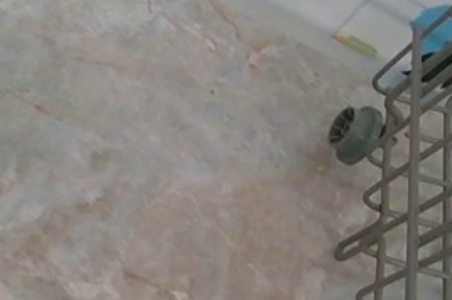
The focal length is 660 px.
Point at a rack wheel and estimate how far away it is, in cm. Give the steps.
Pixel: (360, 132)
Edge pixels: (336, 153), (379, 110)
Span in the image = sqrt((379 - 336)^2 + (153 - 110)^2) = 61 px
True span ≈ 3.4 cm
Distance from the camera = focal length * true span / span in the image = 660 * 3.4 / 61 = 36.8 cm
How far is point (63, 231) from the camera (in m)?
0.313
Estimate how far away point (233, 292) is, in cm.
33.7
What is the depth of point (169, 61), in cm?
38.7
